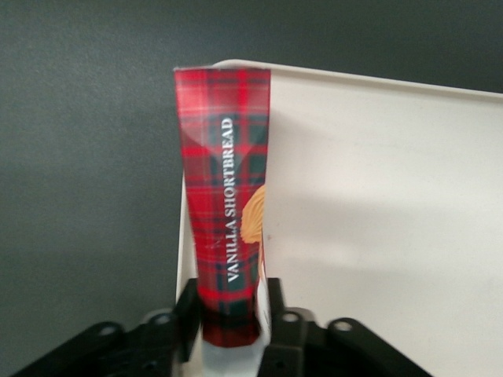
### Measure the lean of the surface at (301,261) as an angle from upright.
89°

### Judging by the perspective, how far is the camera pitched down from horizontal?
82°

